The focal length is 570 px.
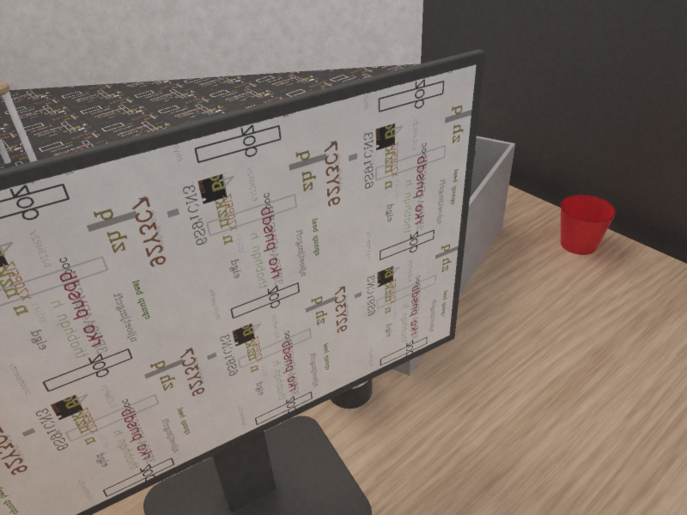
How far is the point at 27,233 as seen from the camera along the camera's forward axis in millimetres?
344

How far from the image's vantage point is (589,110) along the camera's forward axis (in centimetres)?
101.7

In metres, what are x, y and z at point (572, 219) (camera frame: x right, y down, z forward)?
(0.376, -0.063, 0.930)

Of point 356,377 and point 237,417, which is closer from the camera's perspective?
point 237,417

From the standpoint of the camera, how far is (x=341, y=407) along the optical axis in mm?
739

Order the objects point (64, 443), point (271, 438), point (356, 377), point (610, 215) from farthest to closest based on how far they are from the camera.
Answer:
point (610, 215) > point (271, 438) > point (356, 377) > point (64, 443)

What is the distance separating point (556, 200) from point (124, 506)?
94.2cm

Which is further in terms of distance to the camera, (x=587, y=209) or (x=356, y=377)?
(x=587, y=209)

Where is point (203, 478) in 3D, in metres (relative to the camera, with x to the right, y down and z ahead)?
(-0.163, 0.256, 0.656)

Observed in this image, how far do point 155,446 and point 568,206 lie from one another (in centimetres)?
78.3

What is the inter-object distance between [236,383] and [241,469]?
0.140 metres

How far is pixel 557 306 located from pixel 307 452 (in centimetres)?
45.0

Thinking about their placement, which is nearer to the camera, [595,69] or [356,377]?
[356,377]

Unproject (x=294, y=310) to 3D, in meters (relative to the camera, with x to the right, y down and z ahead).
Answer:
(-0.042, 0.046, 0.494)

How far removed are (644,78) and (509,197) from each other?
311 millimetres

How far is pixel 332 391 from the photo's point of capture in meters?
0.584

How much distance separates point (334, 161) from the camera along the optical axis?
0.432 m

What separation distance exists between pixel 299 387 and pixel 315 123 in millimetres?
268

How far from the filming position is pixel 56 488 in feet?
1.517

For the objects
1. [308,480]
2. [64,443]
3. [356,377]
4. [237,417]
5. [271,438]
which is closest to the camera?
[64,443]

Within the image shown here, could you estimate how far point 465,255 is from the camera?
857mm

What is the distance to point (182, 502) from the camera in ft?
2.080

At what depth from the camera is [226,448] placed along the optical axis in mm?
545
